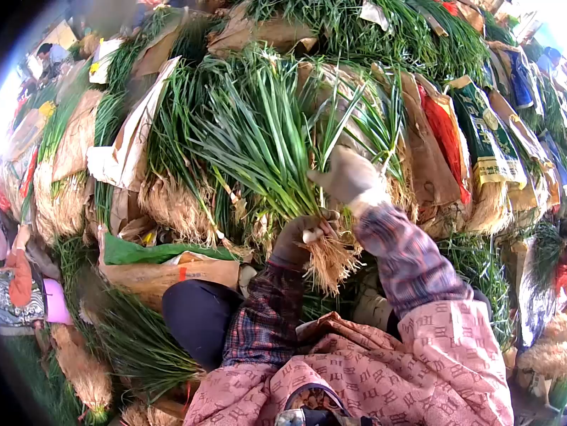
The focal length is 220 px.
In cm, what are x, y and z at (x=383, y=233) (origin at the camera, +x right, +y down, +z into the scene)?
(15.0, 3.1, 30.3)

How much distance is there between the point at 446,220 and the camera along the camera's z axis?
53.1 cm

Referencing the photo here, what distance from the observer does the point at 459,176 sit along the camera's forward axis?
44.0cm

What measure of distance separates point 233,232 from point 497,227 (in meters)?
0.862

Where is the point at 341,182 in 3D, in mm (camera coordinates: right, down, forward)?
(95, -50, 348)

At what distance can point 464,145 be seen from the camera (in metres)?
0.428

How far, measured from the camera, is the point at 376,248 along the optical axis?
12.42 inches

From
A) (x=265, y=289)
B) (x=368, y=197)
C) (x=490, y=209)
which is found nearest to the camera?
(x=368, y=197)

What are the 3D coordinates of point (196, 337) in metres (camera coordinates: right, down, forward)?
(-0.169, 0.228, 0.336)

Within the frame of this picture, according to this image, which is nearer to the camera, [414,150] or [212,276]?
[414,150]

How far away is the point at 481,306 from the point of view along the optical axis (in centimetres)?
18.9

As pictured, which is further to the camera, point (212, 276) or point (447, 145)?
point (212, 276)

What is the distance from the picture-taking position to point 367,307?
589mm

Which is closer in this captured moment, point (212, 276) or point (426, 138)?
point (426, 138)

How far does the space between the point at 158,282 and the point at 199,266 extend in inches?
6.68

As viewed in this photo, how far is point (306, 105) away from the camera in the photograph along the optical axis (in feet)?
1.677

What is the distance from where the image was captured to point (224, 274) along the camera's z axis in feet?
2.193

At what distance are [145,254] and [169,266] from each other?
0.082 metres

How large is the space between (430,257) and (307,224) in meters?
0.206

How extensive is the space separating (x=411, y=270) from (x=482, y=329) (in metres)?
0.146

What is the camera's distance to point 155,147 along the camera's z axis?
0.592 meters

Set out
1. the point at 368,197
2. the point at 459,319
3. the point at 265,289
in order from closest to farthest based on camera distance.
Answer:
the point at 459,319, the point at 368,197, the point at 265,289

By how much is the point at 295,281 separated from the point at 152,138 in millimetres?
624
